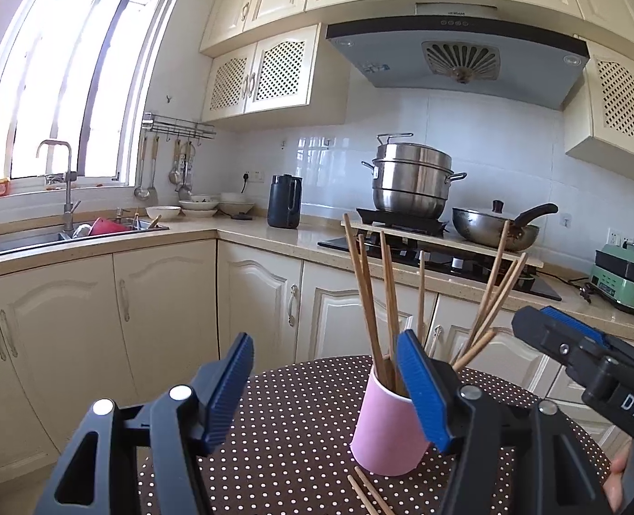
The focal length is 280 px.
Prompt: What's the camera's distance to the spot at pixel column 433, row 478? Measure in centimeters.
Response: 20.5 centimetres

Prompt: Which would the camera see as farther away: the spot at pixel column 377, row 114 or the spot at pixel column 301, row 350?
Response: the spot at pixel column 377, row 114

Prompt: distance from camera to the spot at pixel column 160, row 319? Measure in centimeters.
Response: 86.3 centimetres

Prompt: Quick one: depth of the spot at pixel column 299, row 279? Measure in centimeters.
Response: 86.9 centimetres

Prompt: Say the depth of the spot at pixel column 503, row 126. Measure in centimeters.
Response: 92.5 centimetres

